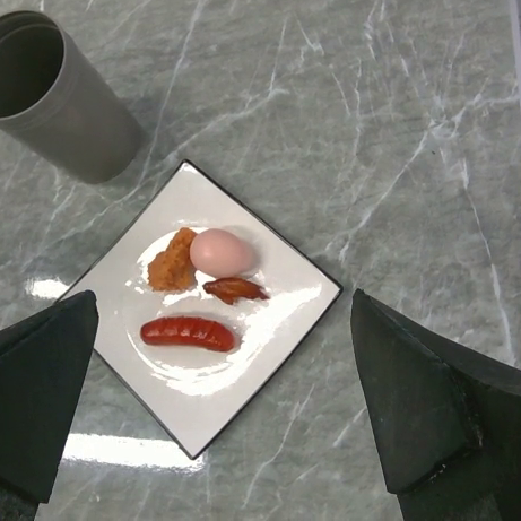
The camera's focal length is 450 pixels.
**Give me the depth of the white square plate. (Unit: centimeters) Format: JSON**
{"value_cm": 43}

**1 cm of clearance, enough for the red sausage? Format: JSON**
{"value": false}

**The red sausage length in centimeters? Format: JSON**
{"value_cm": 9}

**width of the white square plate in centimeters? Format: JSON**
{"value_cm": 21}

